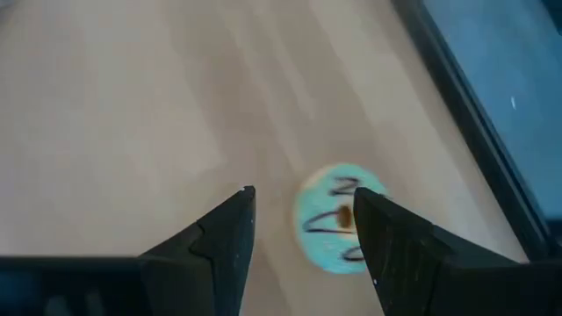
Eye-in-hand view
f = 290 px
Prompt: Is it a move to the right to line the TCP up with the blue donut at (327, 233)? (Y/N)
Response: Y

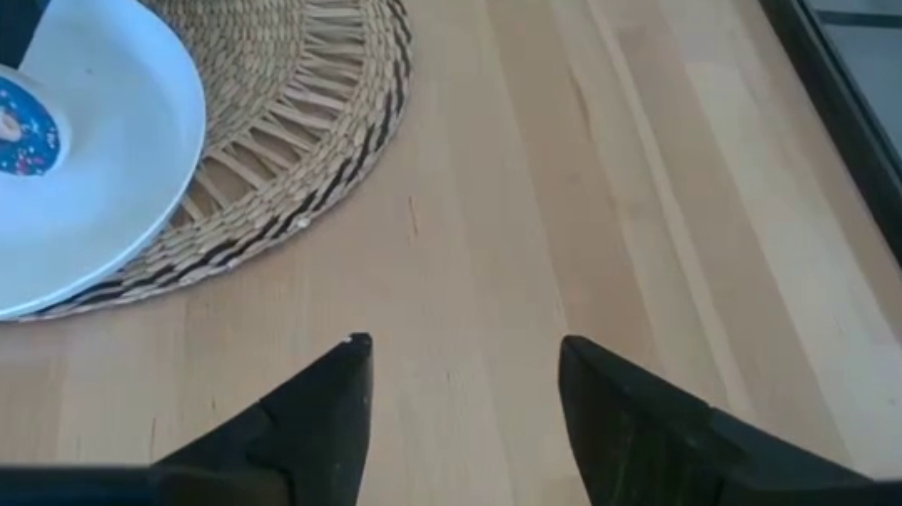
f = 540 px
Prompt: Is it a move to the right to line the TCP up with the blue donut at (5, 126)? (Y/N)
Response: N

